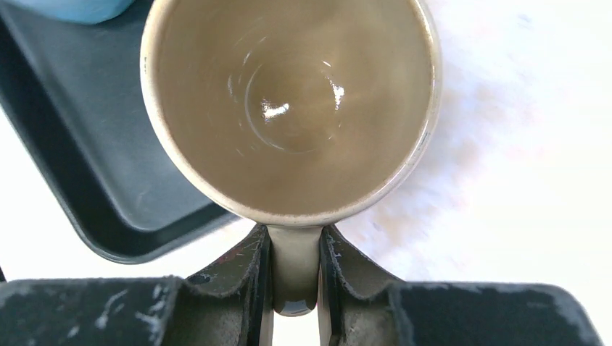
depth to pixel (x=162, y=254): 199 millimetres
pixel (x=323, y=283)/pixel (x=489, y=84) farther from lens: pixel (x=489, y=84)
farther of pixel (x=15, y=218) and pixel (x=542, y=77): pixel (x=15, y=218)
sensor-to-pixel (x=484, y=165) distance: 204 millimetres
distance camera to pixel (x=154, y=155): 215 millimetres
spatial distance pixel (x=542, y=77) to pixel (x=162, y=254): 265 millimetres
